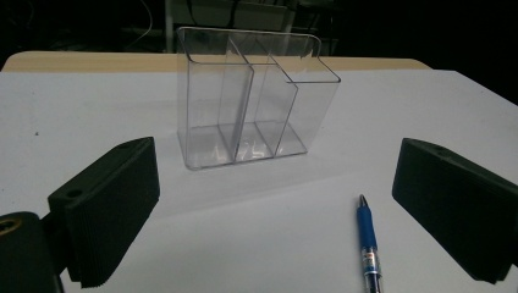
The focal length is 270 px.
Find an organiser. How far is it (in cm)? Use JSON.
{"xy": [258, 84], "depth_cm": 19.3}
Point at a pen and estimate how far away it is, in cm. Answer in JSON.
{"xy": [368, 237], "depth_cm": 20.5}
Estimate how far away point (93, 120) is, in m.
0.255
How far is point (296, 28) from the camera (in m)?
2.268
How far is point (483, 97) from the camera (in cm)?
49.5
